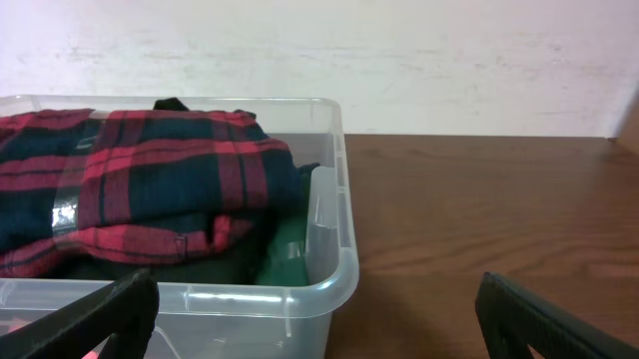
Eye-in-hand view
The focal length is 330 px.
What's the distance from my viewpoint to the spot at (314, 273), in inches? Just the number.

9.3

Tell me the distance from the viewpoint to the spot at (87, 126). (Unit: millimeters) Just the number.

236

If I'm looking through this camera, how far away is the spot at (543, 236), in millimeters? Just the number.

368

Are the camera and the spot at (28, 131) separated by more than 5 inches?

Yep

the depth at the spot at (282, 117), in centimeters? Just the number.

36.6

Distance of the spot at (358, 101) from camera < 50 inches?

Yep

